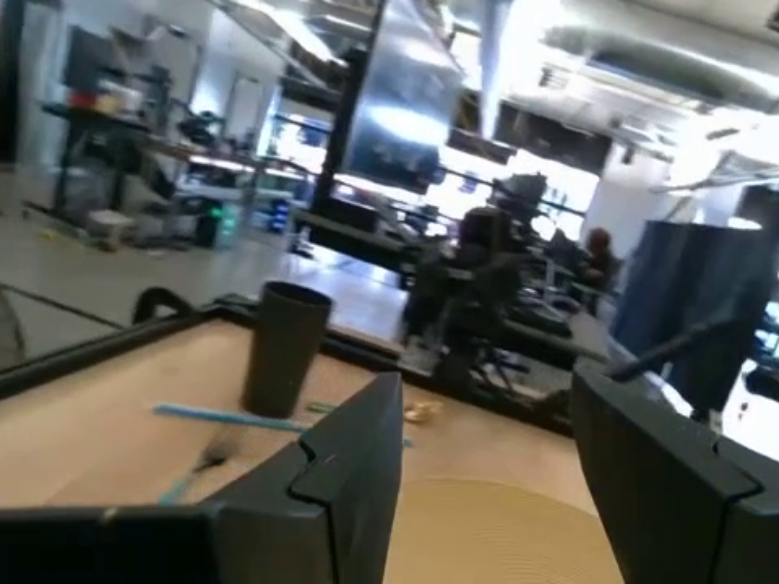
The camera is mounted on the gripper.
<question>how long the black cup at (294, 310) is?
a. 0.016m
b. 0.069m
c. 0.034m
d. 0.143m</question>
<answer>d</answer>
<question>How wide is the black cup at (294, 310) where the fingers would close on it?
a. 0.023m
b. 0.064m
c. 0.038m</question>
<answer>b</answer>
